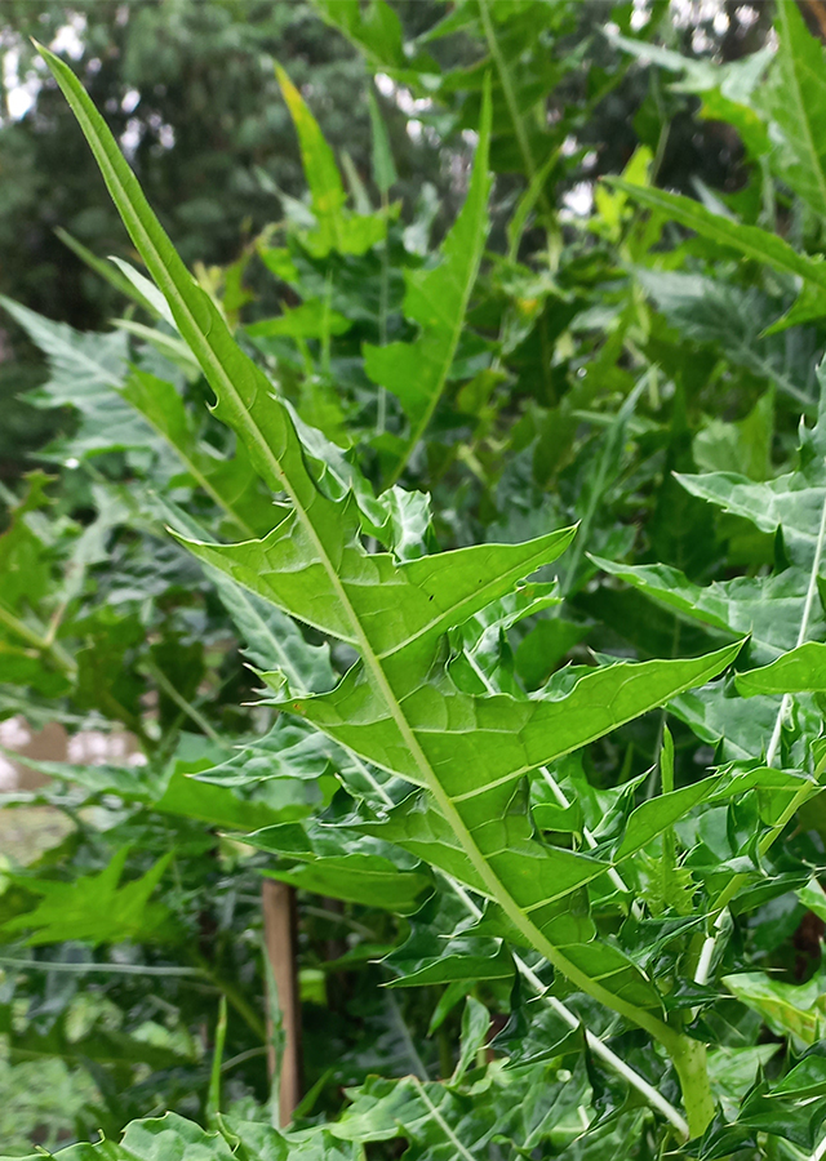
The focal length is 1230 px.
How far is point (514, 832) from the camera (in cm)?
38.8
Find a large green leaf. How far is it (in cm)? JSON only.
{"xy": [407, 623], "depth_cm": 36.7}
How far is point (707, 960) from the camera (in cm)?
42.8
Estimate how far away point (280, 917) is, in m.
0.602
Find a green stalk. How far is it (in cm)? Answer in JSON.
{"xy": [695, 1082], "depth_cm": 42.3}
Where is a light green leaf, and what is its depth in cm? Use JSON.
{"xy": [438, 307], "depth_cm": 63.4}
